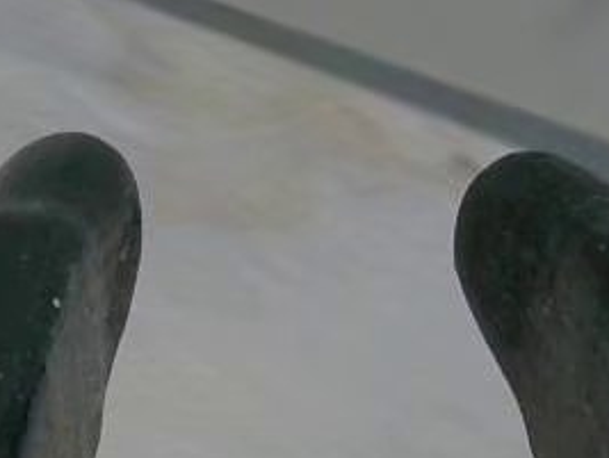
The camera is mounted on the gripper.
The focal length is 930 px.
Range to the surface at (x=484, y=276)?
4.0 in
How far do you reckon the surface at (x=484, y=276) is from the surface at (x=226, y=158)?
4.2 in
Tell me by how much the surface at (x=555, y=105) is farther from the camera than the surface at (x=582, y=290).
4.5 in
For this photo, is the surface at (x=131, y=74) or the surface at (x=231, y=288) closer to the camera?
the surface at (x=131, y=74)
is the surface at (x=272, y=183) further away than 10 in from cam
no
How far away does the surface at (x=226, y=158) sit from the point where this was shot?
7.9 in
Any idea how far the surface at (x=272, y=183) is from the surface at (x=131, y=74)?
1.6 in
